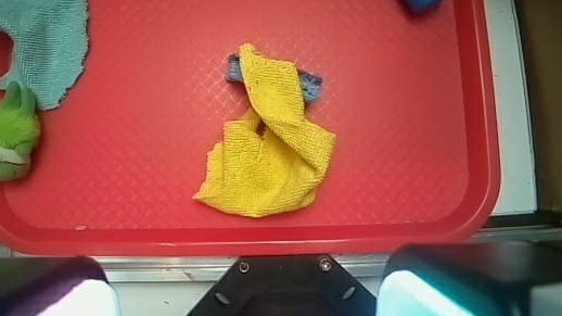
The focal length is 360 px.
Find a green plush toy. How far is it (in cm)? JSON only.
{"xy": [8, 128], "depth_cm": 26.8}
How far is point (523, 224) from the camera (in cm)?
28.8
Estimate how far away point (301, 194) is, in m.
0.266
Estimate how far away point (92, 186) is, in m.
0.287
